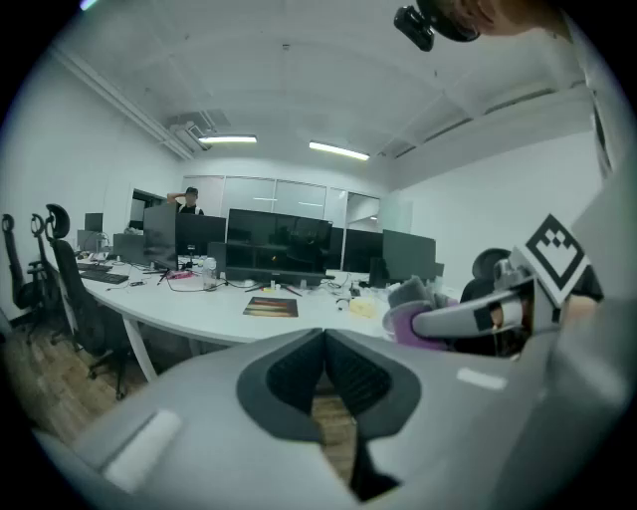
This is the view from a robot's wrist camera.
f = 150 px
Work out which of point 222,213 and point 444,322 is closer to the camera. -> Point 444,322
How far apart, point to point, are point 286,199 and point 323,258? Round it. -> About 2.8 meters
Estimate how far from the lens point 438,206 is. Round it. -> About 2.3 meters
